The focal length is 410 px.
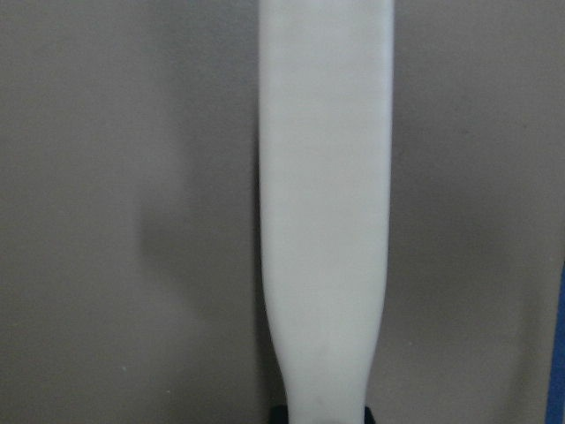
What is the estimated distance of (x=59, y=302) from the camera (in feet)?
0.66

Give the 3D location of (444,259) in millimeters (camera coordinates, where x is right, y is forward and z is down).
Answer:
(81, 206, 24)

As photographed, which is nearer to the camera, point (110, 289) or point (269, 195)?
point (269, 195)

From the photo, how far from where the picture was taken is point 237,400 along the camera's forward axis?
0.21m

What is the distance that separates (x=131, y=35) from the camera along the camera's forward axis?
0.630 feet

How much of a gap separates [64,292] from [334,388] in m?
0.15

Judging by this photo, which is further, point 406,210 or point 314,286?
point 406,210

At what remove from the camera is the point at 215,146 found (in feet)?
0.65

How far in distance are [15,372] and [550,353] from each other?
0.27 metres

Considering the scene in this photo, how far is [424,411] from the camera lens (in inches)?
8.33

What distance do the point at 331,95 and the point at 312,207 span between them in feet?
0.10

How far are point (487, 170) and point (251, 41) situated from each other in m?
0.13

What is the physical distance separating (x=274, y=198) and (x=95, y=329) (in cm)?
14.0

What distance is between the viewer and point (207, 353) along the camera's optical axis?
0.21 metres

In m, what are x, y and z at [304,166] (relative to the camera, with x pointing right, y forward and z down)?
(0.006, 0.115, -0.013)

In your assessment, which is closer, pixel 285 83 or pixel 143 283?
pixel 285 83

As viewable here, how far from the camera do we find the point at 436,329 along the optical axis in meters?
0.21

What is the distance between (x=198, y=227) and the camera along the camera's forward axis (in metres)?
0.20

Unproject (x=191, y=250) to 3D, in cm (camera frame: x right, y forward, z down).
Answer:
(-4.6, 20.1, 2.0)

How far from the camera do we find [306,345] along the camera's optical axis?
119 mm

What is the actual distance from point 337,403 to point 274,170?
0.07 metres
